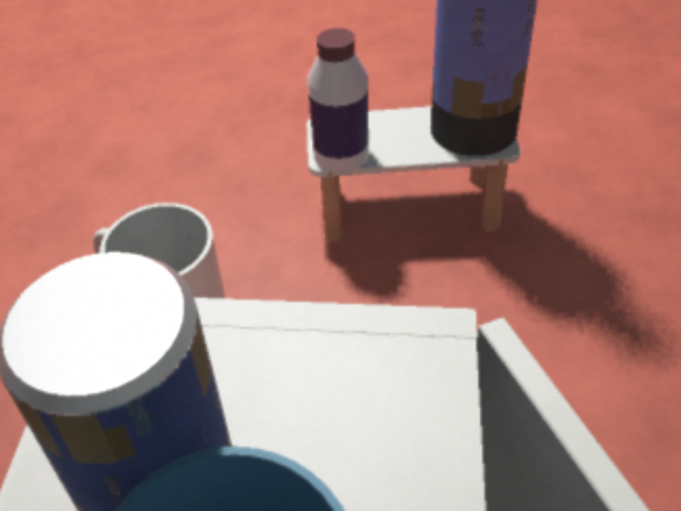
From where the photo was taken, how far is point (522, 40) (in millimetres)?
623

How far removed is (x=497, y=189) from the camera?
0.71 m

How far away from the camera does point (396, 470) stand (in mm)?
343

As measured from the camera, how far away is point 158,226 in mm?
643

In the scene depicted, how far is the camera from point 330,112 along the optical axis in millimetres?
641
